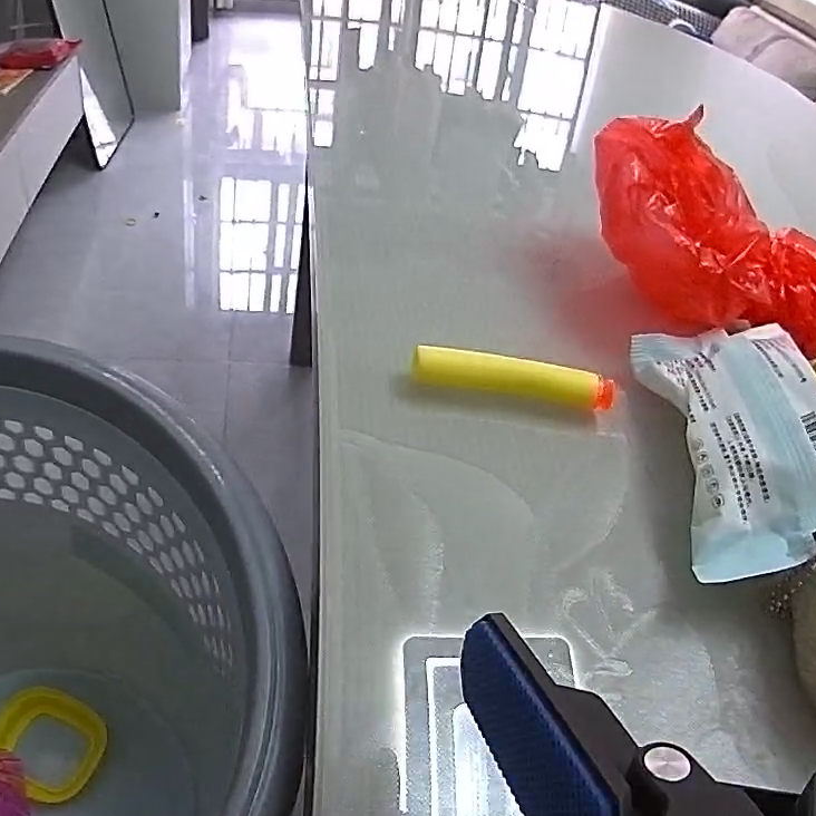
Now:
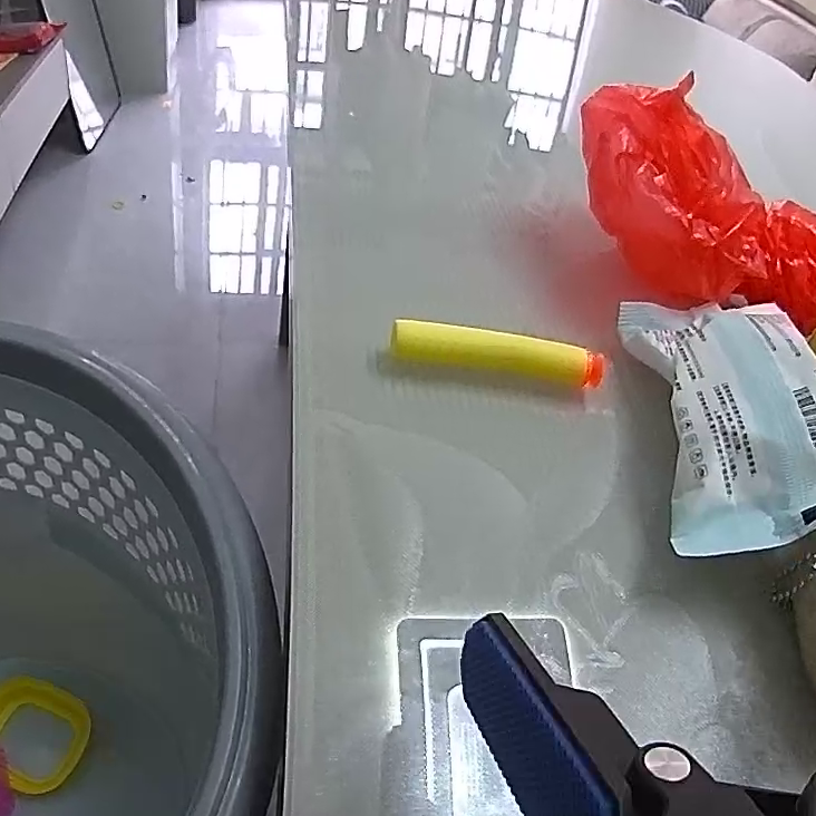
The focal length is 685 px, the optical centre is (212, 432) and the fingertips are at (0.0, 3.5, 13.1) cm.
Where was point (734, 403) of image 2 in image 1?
[746, 433]
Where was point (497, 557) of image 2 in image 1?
[510, 572]
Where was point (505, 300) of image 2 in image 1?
[517, 323]
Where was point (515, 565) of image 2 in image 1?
[527, 579]
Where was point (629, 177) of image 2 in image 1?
[640, 207]
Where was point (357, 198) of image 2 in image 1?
[369, 218]
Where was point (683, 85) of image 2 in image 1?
[693, 117]
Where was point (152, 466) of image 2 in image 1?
[177, 480]
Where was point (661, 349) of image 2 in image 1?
[673, 380]
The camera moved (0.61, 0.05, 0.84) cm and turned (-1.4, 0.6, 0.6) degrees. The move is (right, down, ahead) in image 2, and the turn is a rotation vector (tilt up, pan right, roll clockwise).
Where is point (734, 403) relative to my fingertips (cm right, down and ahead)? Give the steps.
In image 1: (746, 433)
Lens distortion: too large to triangulate
Depth ≈ 15.3 cm
Right of the camera ≈ 14.9 cm
Down from the camera ≈ -0.8 cm
Offset = (right, down, depth) − fingertips = (14.9, -0.8, 15.3) − (0.0, 3.5, 13.1) = (14.9, -4.3, 2.2) cm
Between the fingers? no
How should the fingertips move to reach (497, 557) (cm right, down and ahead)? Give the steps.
In image 1: (510, 572)
Lens distortion: too large to triangulate
Depth ≈ 16.0 cm
Right of the camera ≈ 7.2 cm
Down from the camera ≈ 3.2 cm
Offset = (right, down, depth) − fingertips = (7.2, 3.2, 16.0) − (0.0, 3.5, 13.1) = (7.2, -0.3, 2.9) cm
Between the fingers? no
